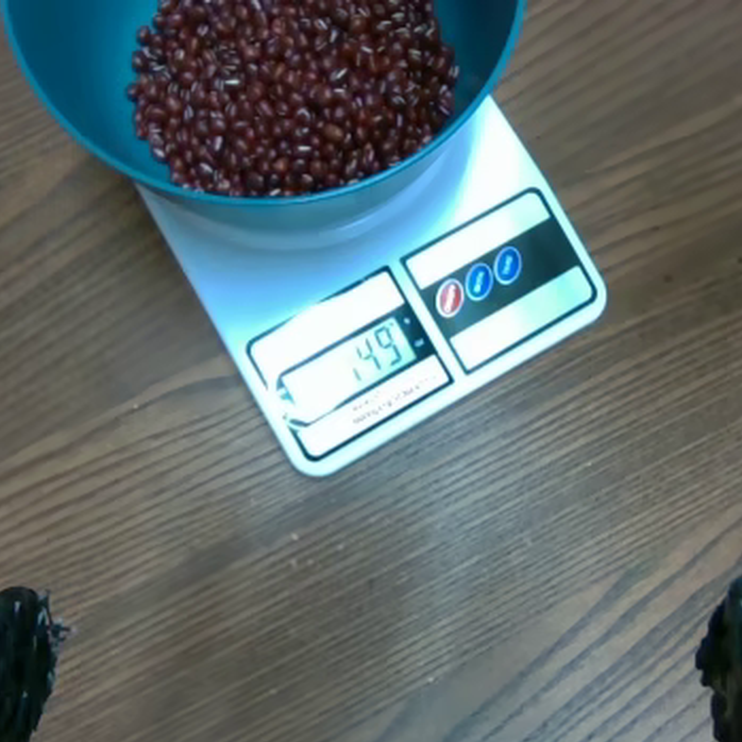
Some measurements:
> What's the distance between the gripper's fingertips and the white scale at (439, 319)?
around 205 mm
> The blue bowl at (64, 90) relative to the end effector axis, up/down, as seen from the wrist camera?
up by 60 mm
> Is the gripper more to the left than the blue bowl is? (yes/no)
no
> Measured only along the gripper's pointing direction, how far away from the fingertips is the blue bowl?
around 175 mm
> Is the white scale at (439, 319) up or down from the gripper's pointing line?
down
